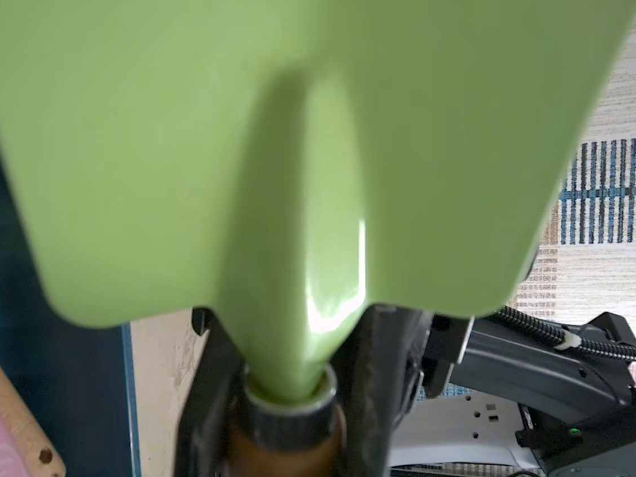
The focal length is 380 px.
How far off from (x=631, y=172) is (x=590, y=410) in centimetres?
48.1

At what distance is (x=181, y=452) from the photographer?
2.32 inches

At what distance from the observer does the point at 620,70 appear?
61.3cm

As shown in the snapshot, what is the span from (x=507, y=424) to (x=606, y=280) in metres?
0.425

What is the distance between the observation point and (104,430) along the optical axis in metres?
0.166

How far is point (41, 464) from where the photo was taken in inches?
5.83

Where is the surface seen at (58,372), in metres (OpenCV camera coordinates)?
(-0.124, 0.060, 0.167)

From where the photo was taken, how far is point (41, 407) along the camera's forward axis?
0.169m

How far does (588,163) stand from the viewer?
0.636 meters

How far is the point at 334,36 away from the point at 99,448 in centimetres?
20.0

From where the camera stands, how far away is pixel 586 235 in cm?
65.2

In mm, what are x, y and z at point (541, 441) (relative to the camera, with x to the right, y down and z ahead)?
(193, 167, 340)

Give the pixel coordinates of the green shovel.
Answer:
(287, 102)

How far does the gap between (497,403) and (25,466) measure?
385mm

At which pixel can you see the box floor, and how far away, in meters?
[77, 394], 0.167 meters

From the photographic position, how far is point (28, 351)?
0.167m
